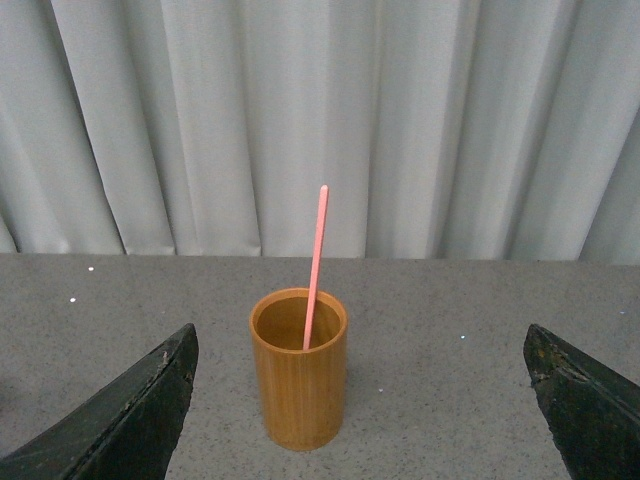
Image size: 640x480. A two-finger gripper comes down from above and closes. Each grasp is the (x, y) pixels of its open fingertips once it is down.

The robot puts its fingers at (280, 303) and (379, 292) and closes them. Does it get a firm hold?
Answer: No

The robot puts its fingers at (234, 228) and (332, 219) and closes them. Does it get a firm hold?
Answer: No

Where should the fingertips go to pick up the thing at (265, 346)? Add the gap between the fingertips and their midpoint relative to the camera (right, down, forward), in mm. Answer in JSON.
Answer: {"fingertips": [[249, 363], [348, 340]], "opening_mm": 90, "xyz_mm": [-17, 94, 350]}

